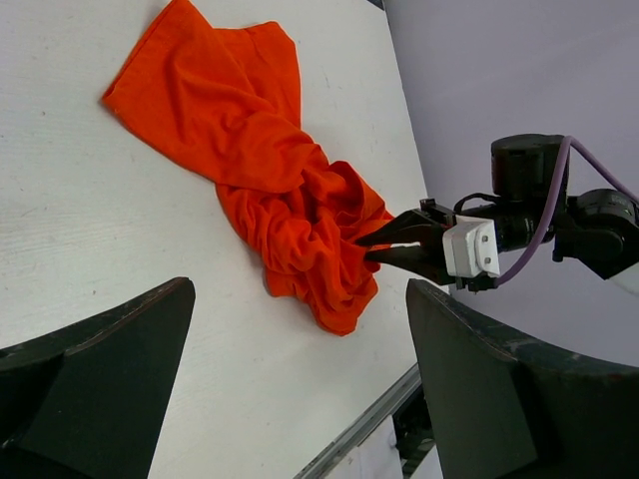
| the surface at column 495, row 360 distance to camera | 77 mm |
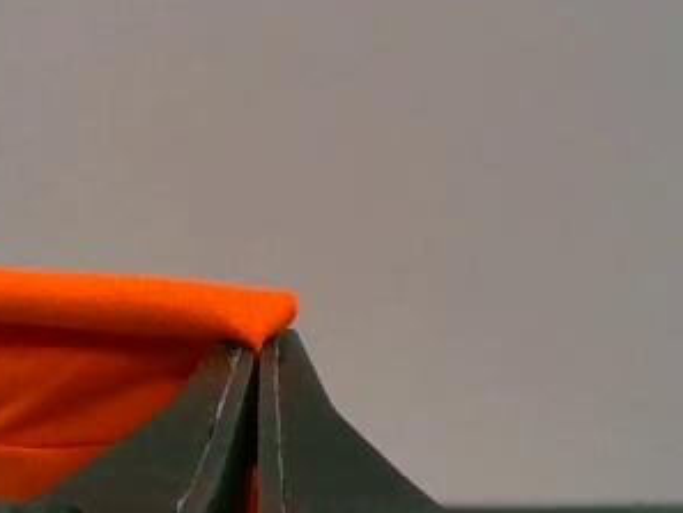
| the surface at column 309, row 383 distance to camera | 117 mm |
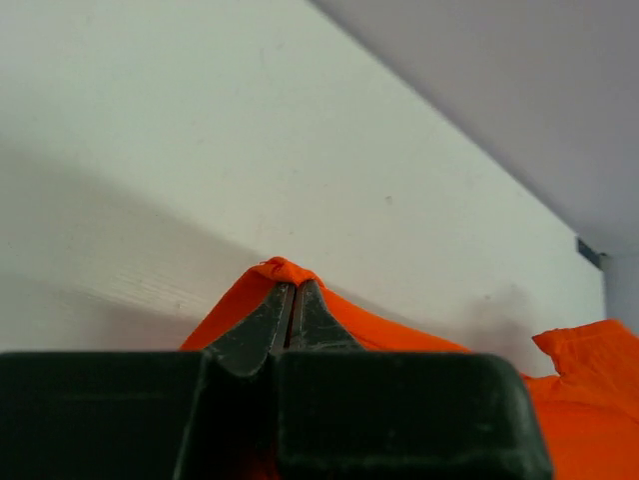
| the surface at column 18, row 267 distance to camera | 245 mm |
